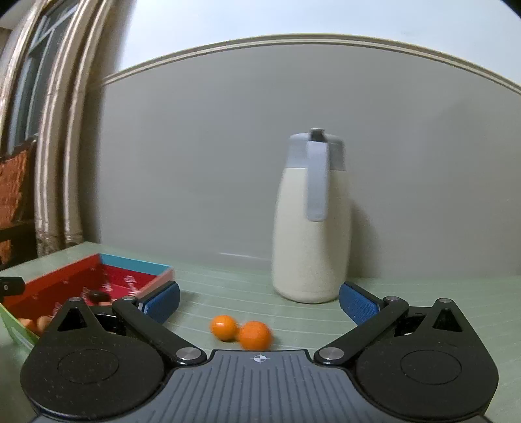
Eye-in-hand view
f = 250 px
1. Is a leftward sweep from the image centre the one that risks meeting the box at <120, 276>?
A) no B) yes
B
2. Of the two sideways gaps around the box at <120, 276>, is the gap to the left border the larger one?
A) yes B) no
B
